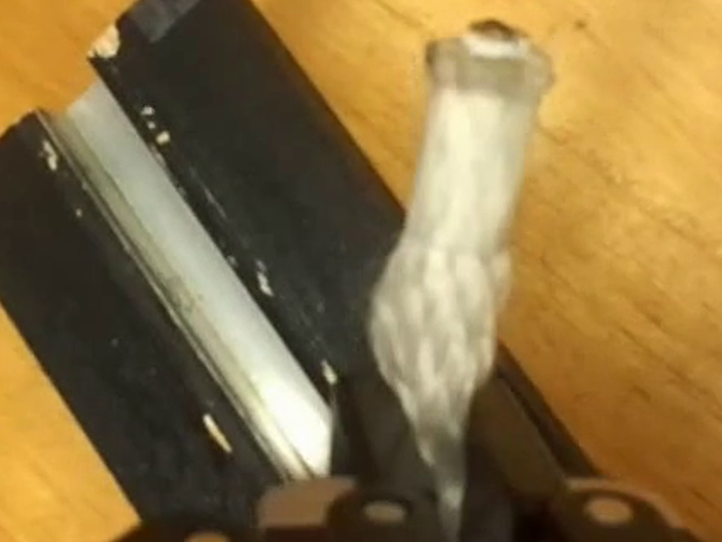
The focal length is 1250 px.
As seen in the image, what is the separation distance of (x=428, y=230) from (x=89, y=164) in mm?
86

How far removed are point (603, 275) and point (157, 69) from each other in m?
0.097

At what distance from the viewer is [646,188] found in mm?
250

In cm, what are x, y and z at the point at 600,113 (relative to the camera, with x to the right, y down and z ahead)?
(4.5, -3.0, 25.2)

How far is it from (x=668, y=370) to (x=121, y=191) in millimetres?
110

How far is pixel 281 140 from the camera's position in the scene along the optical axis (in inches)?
8.18

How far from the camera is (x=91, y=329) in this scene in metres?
0.218

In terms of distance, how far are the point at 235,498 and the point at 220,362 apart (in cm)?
2.3

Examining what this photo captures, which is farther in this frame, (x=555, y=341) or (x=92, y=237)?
(x=555, y=341)

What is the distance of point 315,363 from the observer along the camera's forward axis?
206 mm

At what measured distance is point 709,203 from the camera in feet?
0.809

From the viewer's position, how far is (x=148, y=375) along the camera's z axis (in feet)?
0.704

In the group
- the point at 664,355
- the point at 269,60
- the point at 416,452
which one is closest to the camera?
the point at 416,452

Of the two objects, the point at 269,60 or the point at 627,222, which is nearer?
the point at 269,60

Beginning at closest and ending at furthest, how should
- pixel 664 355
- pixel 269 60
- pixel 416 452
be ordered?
pixel 416 452 → pixel 269 60 → pixel 664 355

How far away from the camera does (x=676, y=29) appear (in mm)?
248

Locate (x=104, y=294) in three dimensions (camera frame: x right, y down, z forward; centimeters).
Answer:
(-4.5, 0.4, 21.7)

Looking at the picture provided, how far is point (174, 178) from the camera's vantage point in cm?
21.1

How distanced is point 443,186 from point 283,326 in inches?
2.28

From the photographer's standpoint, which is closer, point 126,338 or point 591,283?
point 126,338

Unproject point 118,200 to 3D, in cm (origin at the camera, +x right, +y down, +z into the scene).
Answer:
(-4.3, -1.3, 22.0)

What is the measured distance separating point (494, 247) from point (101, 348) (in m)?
0.087

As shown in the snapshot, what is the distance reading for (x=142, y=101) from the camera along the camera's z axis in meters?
0.213
